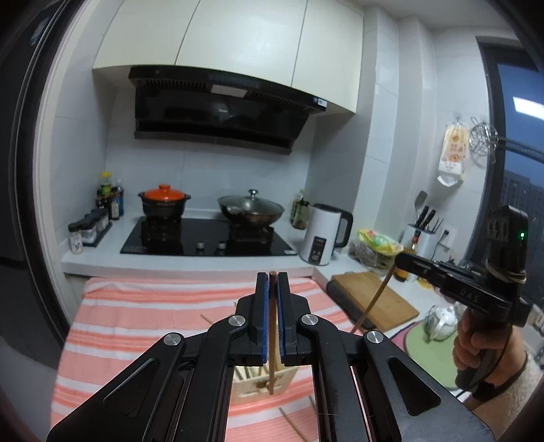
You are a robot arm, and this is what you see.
**Question:** Give me the depth of point (105, 336).
**Answer:** around 35.3 cm

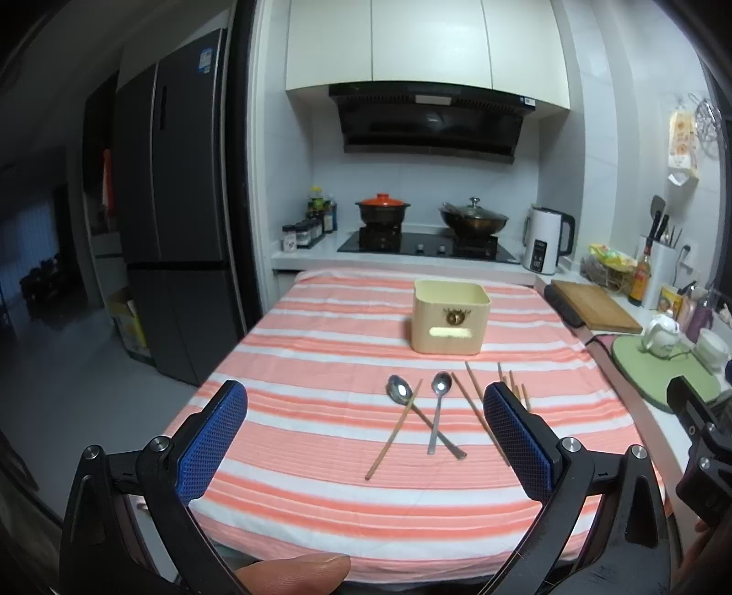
**Question:** Give me the depth of point (304, 92).
**Answer:** around 100.3 cm

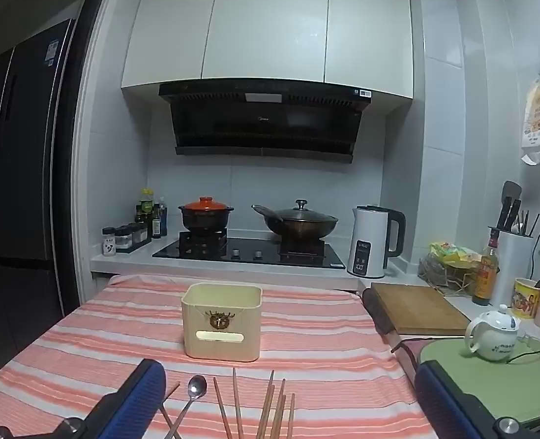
**Question:** Give me the depth of point (351, 423).
**Answer:** around 38.8 cm

